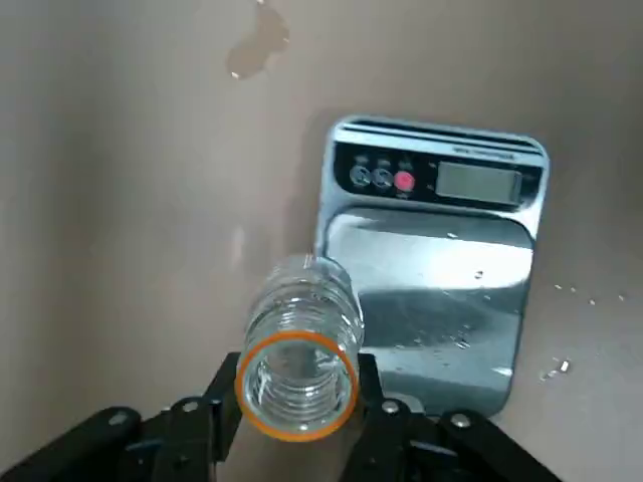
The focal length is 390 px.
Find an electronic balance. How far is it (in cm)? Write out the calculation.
Position in the image: (432, 208)
Opposite edges: (320, 254), (529, 282)
Span in pixels = √((529 - 320)² + (282 - 254)²) = 211 px
Physical span ≈ 14.7 cm
Depth = focal length × physical span / span in pixels = 390 × 14.7 / 211 = 27.2 cm
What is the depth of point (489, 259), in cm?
26.8
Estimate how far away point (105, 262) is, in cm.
28.6
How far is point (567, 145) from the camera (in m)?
0.275
